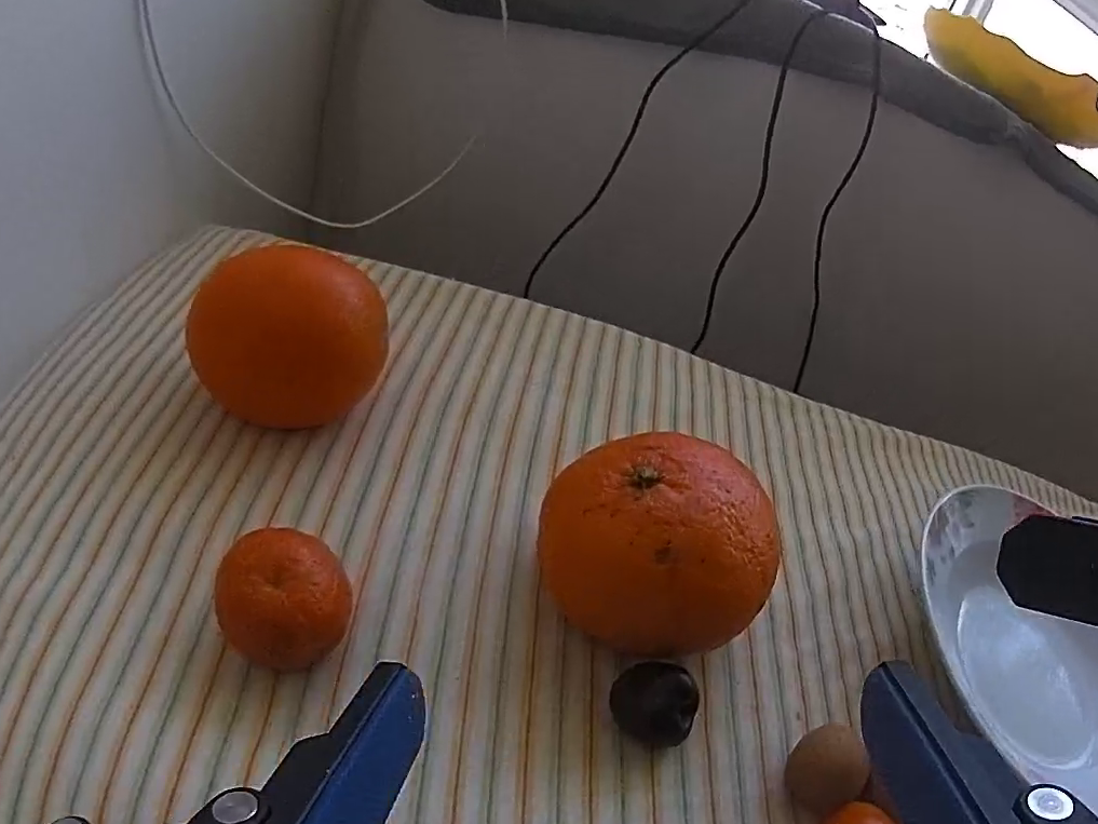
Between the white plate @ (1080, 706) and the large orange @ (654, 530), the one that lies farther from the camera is the white plate.
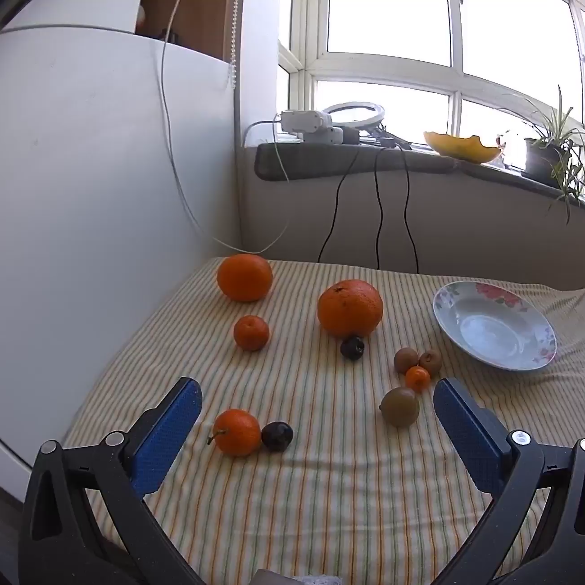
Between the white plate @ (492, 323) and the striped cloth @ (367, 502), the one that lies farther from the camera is the white plate.
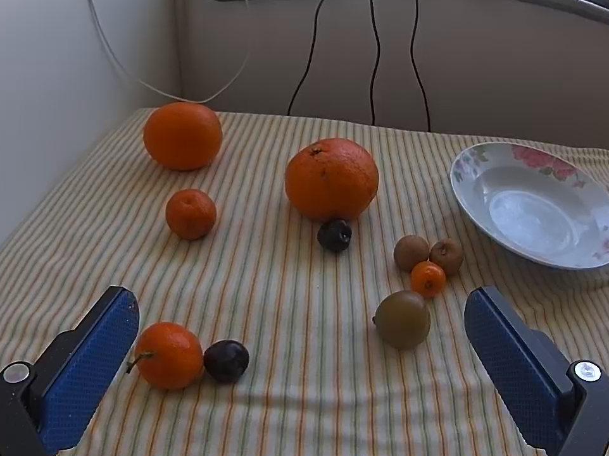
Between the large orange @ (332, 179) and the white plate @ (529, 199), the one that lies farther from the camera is the white plate.
